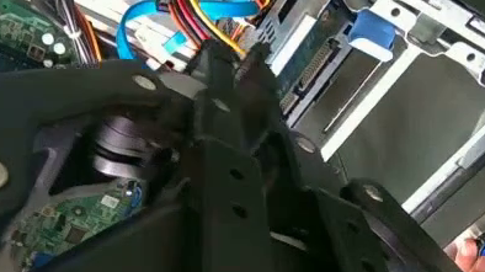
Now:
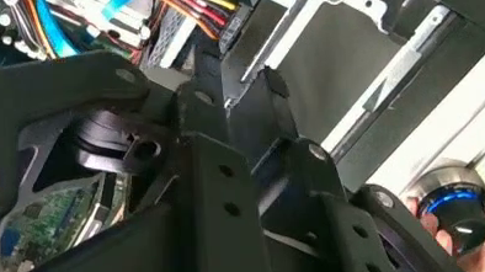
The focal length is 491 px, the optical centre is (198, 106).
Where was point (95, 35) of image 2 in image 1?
[155, 67]
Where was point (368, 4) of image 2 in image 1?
[471, 57]
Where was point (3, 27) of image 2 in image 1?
[57, 55]
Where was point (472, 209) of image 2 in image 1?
out of view
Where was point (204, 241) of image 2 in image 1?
on the gripper
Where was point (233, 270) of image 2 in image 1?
on the gripper
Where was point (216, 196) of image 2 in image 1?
on the gripper
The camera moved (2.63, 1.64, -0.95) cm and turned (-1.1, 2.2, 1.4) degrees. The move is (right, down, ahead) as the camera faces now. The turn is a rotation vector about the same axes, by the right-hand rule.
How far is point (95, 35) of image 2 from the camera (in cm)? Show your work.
Match in image 1: (155, 67)
Lens distortion: small
Without the rotation = (155, 67) rotated by (1.1, -2.2, -1.4) degrees = (135, 59)
Disparity in x = 135 - 95 = 40 px
Pixels from centre = 135 - 198 = -63 px
Depth = (focal length · move right - pixels from centre · move ahead) / disparity = (491 · 2.63 - (-63) · (-0.95)) / 40 = (1291.33 - 59.85) / 40 = 1231.48 / 40 = 30.8 cm
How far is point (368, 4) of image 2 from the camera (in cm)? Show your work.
Match in image 1: (471, 57)
Lens distortion: small
Without the rotation = (471, 57) rotated by (1.1, -2.2, -1.4) degrees = (446, 42)
Disparity in x = 446 - 368 = 78 px
Pixels from centre = 446 - 198 = 248 px
Depth = (focal length · move right - pixels from centre · move ahead) / disparity = (491 · 2.63 - 248 · (-0.95)) / 78 = (1291.33 - (-235.6)) / 78 = 1526.93 / 78 = 19.6 cm
